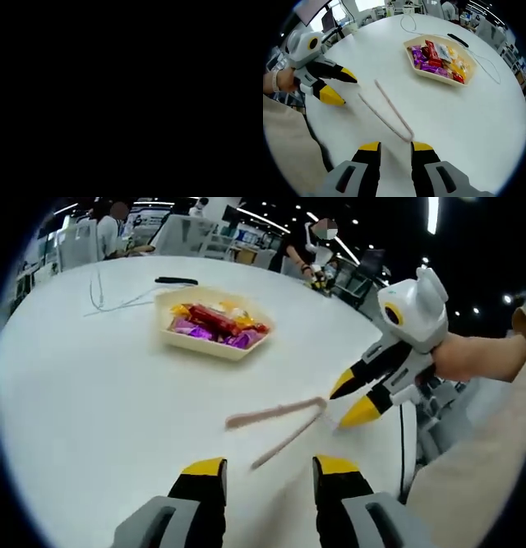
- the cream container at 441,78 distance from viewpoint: 14.9 cm
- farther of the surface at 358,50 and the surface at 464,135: The surface at 358,50
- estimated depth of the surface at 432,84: 17.8 cm
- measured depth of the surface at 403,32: 30.6 cm
